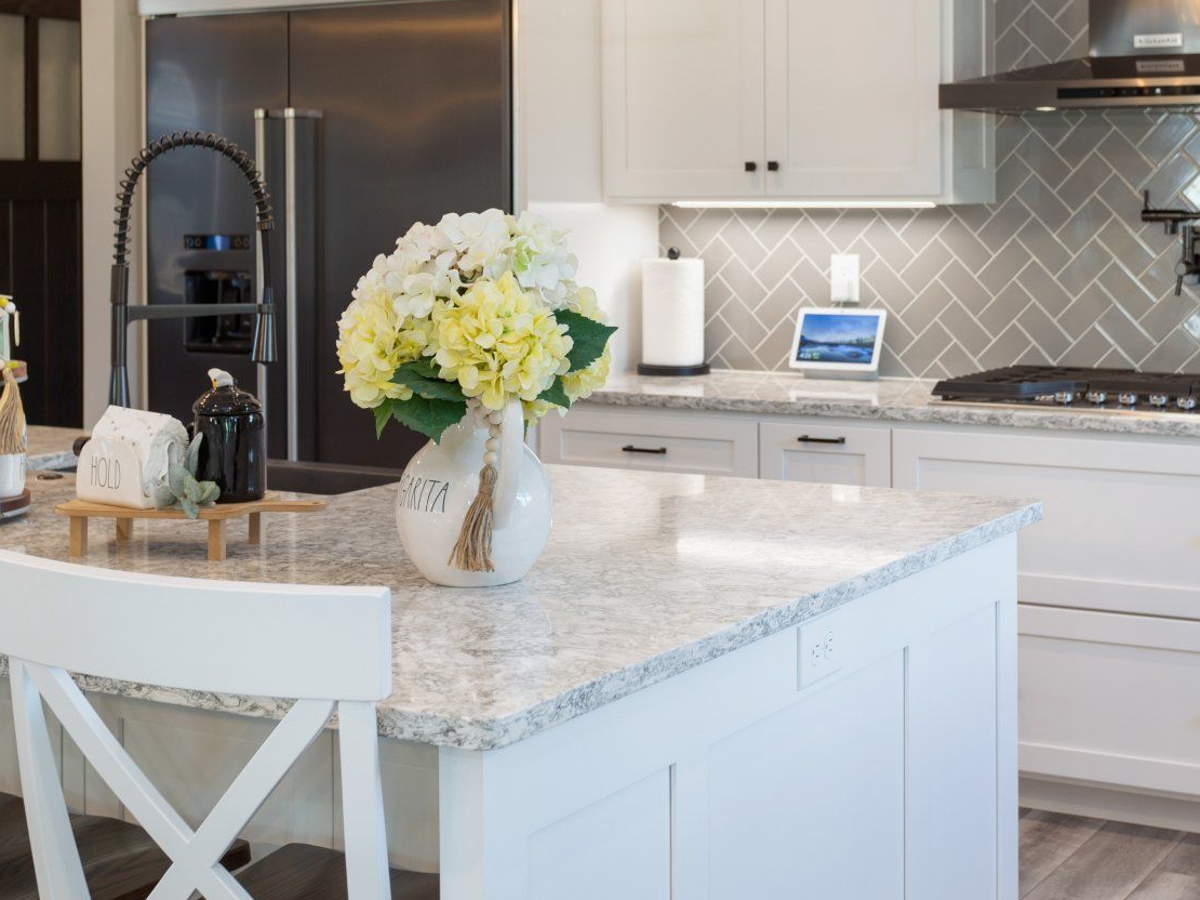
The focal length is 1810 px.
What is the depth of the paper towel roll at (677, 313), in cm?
445.7
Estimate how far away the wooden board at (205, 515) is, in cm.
215.8
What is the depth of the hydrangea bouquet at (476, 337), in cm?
194.5
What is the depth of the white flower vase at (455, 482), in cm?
199.2
